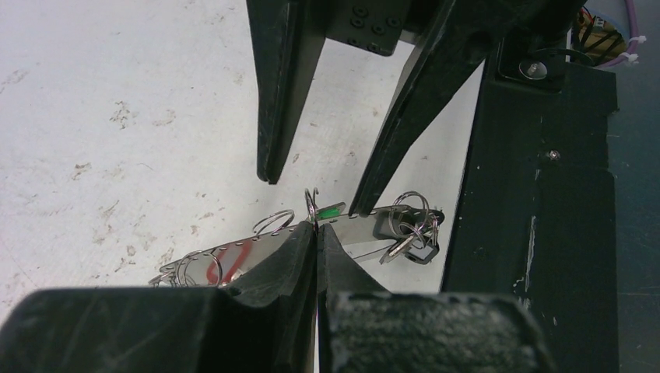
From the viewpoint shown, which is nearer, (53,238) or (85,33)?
(53,238)

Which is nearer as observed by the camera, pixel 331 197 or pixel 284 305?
pixel 284 305

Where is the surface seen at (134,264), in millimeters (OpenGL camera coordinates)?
(-165, -63, -284)

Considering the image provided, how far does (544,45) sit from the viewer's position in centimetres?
37.9

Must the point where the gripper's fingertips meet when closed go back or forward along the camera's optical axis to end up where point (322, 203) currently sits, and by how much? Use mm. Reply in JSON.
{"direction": "forward", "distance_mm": 158}

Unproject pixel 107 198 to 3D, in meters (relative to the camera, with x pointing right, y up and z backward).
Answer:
(-0.205, -0.007, -0.310)

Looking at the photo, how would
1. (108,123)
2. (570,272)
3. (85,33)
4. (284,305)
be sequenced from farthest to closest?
(85,33) → (108,123) → (570,272) → (284,305)

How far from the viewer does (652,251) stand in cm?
28.6

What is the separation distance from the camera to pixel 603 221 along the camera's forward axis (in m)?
0.298

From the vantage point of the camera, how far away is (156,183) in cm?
31.6

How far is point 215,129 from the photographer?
34.2cm

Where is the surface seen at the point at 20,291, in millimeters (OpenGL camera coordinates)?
(-254, -83, -275)

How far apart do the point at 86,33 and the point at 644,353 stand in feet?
2.086

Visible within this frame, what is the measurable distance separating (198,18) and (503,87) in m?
0.369

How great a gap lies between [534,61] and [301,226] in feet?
1.217

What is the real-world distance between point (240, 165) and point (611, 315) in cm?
33.8

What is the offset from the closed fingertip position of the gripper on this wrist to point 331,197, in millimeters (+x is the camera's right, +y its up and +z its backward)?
(8, 10, -160)

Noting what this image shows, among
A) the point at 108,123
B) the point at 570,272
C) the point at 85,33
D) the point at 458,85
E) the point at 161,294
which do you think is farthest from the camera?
the point at 85,33

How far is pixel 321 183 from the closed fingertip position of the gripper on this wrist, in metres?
0.168

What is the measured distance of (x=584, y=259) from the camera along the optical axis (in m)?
0.284

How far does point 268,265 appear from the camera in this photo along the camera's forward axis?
9.3 cm

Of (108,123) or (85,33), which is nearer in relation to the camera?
(108,123)

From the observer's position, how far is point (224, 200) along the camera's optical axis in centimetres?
30.9

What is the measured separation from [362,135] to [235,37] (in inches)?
7.91

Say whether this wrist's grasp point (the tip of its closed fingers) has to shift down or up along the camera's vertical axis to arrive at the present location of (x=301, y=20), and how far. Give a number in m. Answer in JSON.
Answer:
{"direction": "up", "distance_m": 0.072}

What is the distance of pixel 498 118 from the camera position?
1.135ft

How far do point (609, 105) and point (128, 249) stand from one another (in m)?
0.495
